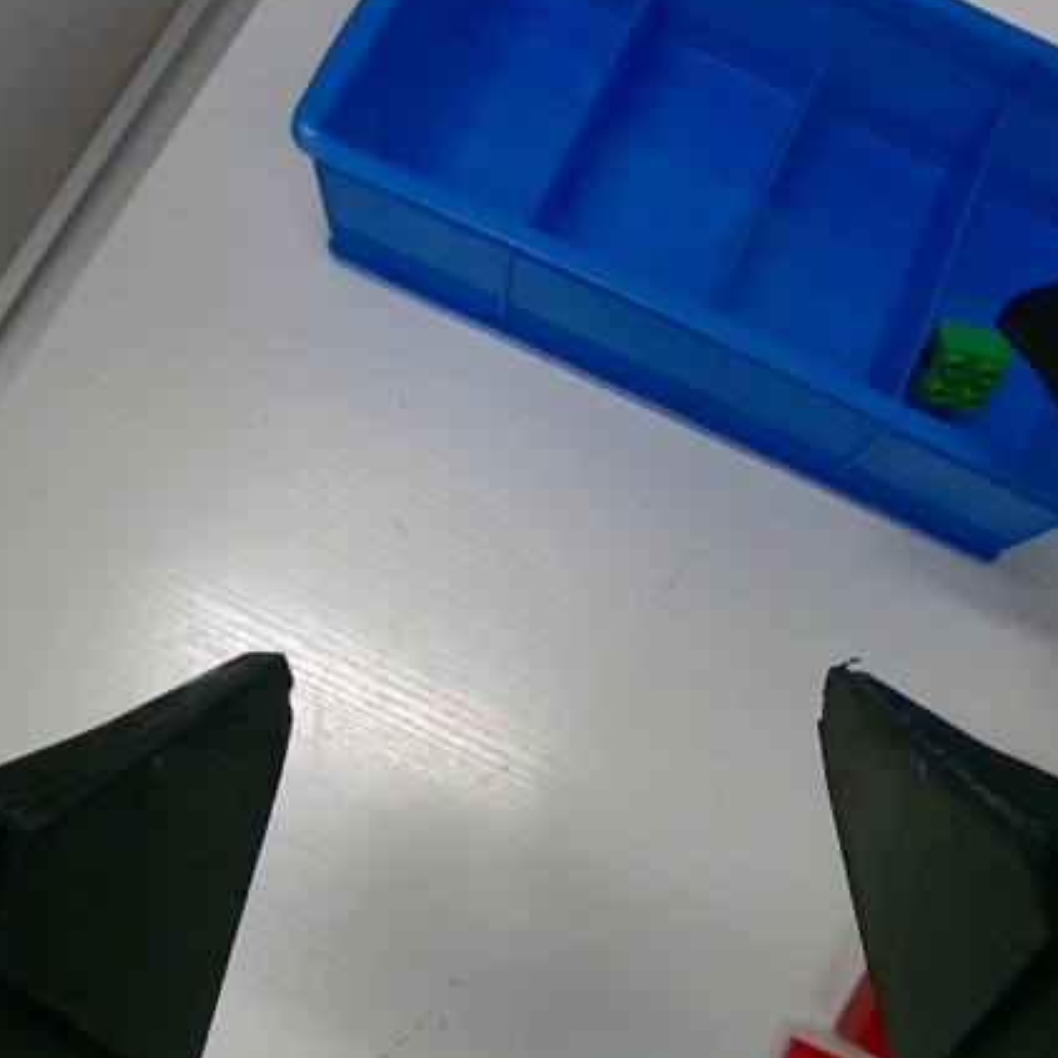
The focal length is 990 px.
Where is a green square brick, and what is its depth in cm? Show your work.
Pixel: (971, 357)
Edge pixels: (953, 406), (979, 327)
Size in pixels = √((979 - 953)² + (406 - 327)²) = 83 px
Real size ≈ 3.7 cm
Distance = focal length × real size / size in pixels = 990 × 3.7 / 83 = 44.1 cm
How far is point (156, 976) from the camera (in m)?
0.107
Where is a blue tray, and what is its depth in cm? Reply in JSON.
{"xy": [720, 186], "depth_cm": 47.0}
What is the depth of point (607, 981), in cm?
38.7
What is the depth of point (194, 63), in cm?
46.0
